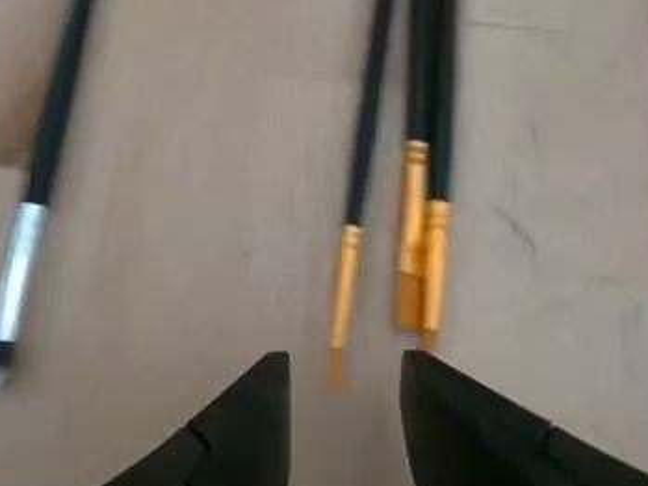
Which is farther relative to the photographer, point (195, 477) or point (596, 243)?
point (596, 243)

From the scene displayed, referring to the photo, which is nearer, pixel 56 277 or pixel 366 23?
pixel 56 277

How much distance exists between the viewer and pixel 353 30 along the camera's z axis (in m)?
0.149

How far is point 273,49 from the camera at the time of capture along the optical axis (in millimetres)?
146

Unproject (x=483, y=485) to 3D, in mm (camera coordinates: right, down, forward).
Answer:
(19, 29, 72)

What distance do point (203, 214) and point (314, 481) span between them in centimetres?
6.1

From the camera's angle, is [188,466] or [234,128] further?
[234,128]

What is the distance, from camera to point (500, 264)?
131mm

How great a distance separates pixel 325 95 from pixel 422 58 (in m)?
0.024

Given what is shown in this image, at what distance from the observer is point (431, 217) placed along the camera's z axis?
0.132 metres

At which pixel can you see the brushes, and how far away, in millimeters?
(422, 104), 140 millimeters

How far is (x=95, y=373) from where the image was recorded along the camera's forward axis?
0.120 meters

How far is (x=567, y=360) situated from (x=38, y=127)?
127 mm

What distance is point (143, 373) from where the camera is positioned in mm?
120

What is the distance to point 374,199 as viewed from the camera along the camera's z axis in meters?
0.135

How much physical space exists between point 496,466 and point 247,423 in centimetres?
3.0

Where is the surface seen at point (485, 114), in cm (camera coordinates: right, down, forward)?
(3.7, -2.9, 14.3)

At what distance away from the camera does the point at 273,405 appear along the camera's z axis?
0.082 meters
